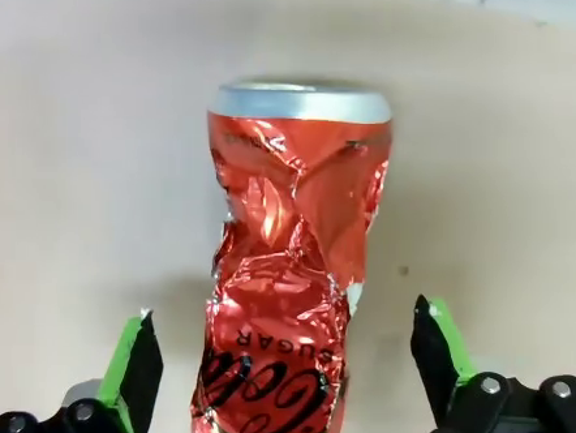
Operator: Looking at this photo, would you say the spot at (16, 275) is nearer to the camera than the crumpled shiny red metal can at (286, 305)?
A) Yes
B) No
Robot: B
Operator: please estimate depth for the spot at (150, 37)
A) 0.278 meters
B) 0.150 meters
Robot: B
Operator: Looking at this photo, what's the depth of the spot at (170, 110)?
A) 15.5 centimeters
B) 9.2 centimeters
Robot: A
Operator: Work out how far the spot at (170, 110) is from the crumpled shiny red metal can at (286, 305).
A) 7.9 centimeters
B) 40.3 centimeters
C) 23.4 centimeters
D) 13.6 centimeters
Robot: A
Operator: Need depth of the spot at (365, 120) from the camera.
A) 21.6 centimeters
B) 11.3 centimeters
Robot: B
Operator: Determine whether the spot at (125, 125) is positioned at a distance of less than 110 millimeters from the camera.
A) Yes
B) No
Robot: B
